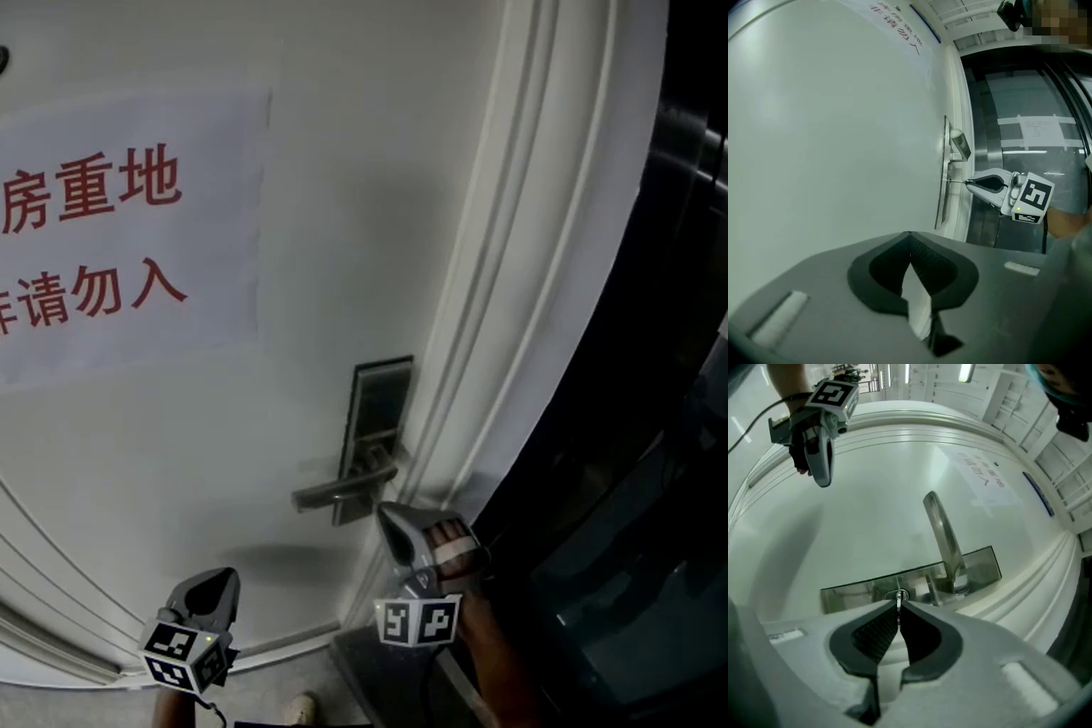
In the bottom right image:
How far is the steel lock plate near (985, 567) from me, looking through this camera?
180 millimeters

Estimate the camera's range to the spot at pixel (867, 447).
279 millimeters

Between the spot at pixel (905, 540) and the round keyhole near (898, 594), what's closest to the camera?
The round keyhole near (898, 594)

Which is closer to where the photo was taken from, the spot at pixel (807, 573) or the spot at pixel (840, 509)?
The spot at pixel (807, 573)

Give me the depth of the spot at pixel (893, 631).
96 millimeters

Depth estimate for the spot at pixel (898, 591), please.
152 millimeters

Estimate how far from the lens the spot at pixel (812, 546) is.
165 millimeters

